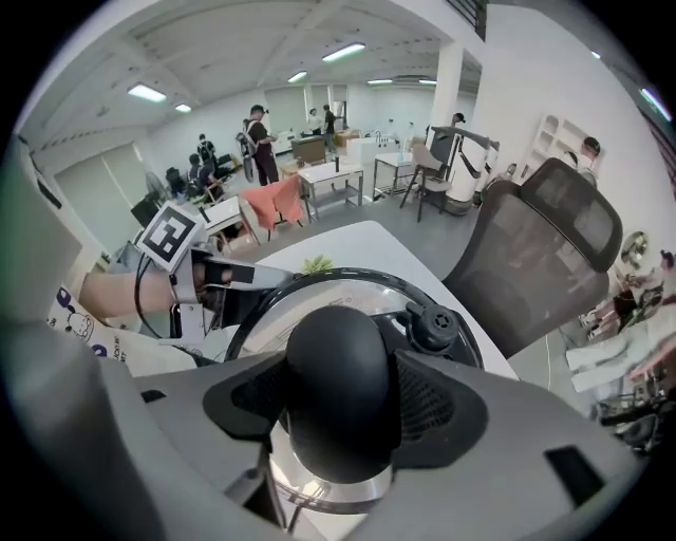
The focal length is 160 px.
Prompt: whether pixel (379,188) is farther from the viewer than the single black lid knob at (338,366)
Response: Yes.

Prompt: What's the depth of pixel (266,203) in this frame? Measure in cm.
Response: Depth: 154.1 centimeters.

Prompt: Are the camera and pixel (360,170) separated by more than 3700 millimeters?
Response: No.

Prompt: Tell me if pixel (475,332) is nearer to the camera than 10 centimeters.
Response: No.

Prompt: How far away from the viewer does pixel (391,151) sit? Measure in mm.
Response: 4296 millimeters.

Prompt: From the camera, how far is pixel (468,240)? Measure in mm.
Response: Roughly 1673 millimeters.

